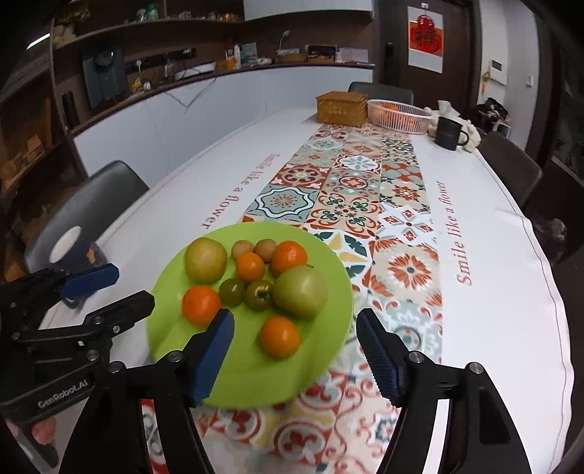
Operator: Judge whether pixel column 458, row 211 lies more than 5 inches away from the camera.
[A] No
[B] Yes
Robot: B
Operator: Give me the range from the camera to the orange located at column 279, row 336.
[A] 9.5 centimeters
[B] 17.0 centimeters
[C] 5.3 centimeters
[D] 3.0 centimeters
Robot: B
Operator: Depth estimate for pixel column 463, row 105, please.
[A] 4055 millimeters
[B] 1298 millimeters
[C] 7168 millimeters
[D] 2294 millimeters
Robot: B
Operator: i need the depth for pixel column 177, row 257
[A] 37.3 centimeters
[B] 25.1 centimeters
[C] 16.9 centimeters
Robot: B
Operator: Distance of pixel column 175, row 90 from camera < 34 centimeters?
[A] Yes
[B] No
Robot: B
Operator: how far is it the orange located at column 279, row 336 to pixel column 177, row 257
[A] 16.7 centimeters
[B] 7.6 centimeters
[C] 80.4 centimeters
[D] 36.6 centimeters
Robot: A
